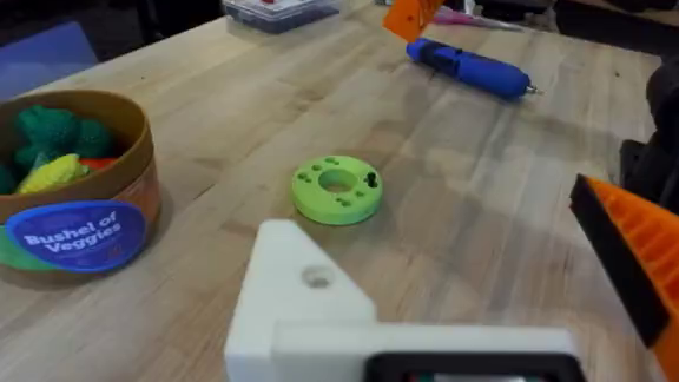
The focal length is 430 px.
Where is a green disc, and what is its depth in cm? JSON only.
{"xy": [336, 185], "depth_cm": 43.7}
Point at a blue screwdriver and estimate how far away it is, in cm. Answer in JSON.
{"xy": [493, 76], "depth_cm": 61.8}
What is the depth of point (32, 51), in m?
1.347
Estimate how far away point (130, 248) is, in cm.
33.4
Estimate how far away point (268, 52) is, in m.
0.693
